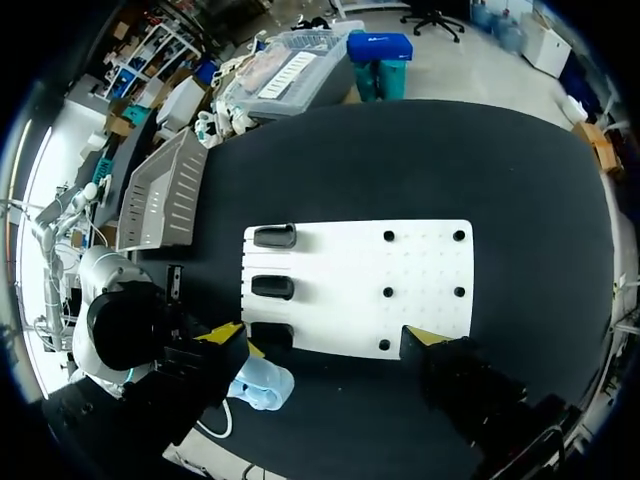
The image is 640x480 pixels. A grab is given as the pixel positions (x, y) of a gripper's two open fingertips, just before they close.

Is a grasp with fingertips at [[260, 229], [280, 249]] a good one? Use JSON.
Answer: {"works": false, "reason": "finger_hits_object"}

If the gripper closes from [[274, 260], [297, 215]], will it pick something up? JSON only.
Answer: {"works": true}

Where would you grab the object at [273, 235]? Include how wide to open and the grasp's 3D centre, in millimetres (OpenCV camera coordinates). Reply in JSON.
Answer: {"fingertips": [[280, 258], [283, 220]], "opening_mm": 48, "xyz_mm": [-54, -15, 262]}

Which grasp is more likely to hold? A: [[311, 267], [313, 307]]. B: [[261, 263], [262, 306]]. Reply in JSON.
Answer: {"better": "B", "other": "slips"}

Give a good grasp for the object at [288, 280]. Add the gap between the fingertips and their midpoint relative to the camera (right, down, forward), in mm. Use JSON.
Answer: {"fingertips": [[280, 266], [280, 304]], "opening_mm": 48, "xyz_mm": [-55, 43, 255]}

